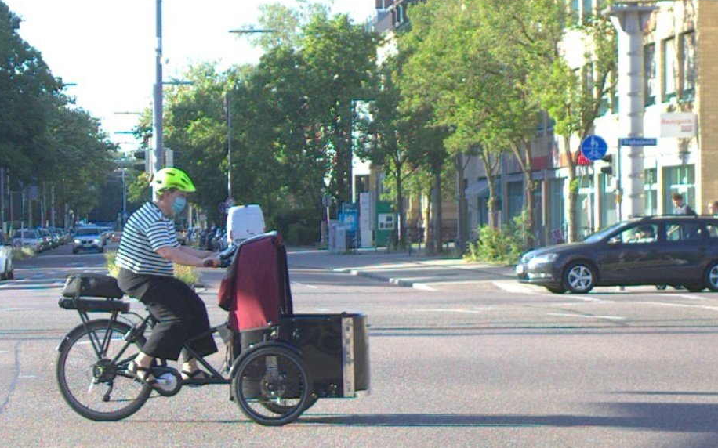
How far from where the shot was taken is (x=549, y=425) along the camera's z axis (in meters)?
16.7

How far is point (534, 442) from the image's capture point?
15.7 meters

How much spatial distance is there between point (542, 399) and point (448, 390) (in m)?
1.22

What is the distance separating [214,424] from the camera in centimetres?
1694

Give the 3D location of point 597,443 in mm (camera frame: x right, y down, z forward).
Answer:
(1383, 1270, 15697)

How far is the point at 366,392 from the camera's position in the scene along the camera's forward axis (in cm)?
1945

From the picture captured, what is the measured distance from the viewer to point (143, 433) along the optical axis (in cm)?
1647

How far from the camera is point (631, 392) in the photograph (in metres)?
19.2

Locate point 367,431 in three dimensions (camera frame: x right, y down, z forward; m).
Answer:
(0.05, 1.27, 16.55)

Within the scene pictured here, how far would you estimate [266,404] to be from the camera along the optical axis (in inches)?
676

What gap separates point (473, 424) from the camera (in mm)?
16853

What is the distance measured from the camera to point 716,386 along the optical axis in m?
20.0

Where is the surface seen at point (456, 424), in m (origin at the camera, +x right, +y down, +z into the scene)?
(0.61, 1.25, 16.89)

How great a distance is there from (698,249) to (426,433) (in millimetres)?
35080
